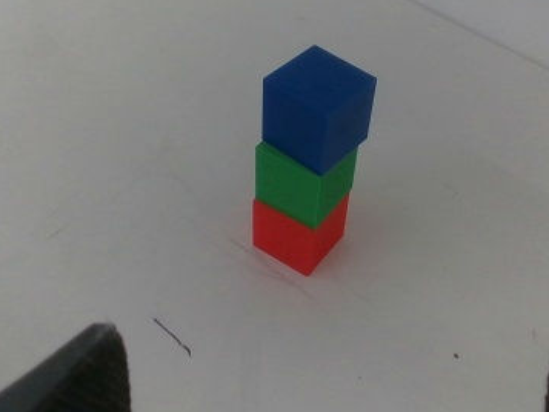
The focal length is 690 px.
the blue cube at column 320, row 91 ahead of fingertips along the tool axis (cm): 30.7
the green cube at column 299, row 192 offset left or right of the gripper (cm): 1.2 to the left
forward reach from the jaw tips to the green cube at column 299, row 192 (cm): 32.5
